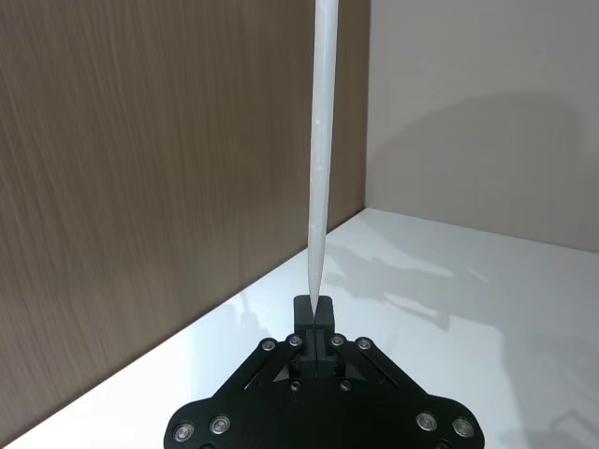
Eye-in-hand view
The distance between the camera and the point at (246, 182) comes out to 48.2 centimetres.
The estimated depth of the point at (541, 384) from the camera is 34.4 centimetres.
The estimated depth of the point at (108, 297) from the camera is 35.8 centimetres.
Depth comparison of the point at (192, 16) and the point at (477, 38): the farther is the point at (477, 38).
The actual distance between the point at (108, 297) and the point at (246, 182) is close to 21.3 centimetres.
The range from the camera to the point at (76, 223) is 31.8 centimetres.
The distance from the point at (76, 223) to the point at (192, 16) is 22.9 centimetres.
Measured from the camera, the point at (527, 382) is 34.8 centimetres away.
